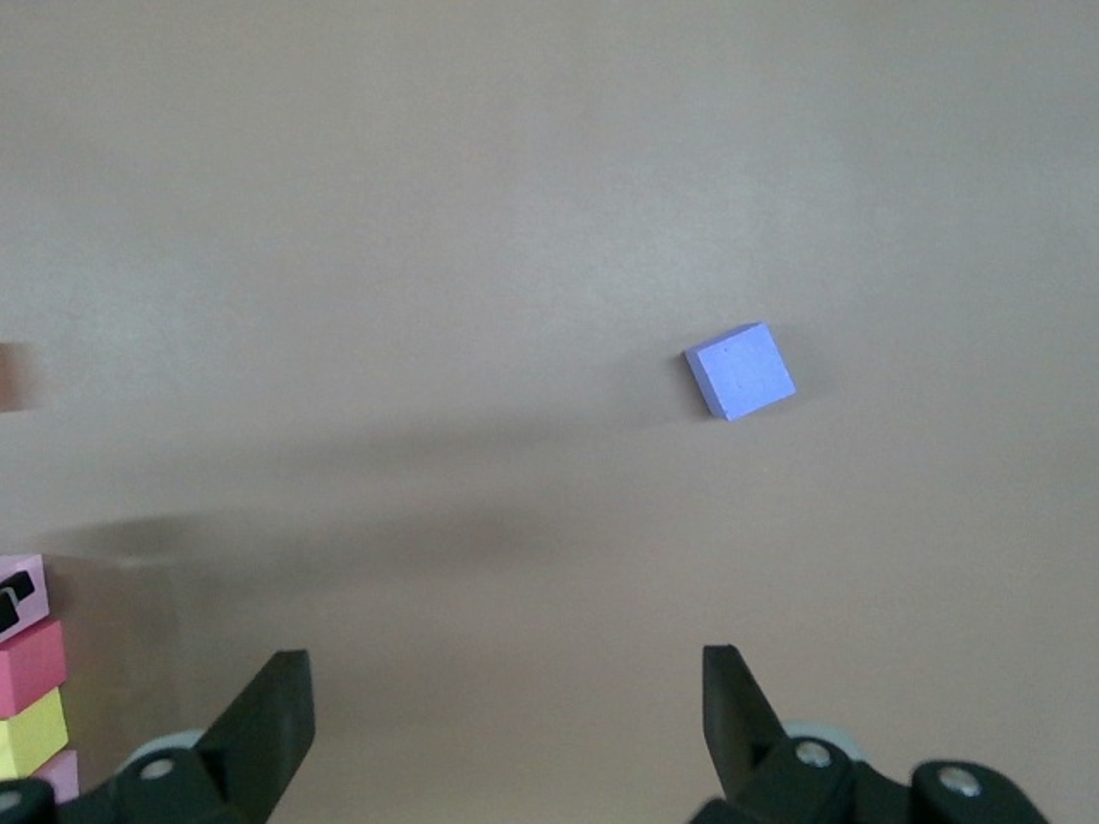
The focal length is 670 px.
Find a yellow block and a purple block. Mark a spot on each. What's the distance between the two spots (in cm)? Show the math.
Yellow block: pixel (31, 735), depth ≈ 58.1 cm
Purple block: pixel (742, 373), depth ≈ 52.0 cm
Offset in the image plane ≈ 68.4 cm
Depth offset = 58.1 - 52.0 = 6.1 cm
Distance = √(offset in the image plane² + depth offset²) = √(68.4² + 6.1²) = 68.7 cm
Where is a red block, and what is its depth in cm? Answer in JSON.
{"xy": [30, 665], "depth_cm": 58.0}
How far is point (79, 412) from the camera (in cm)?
59.3
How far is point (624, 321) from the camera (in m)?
0.575
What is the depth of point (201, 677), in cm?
62.1
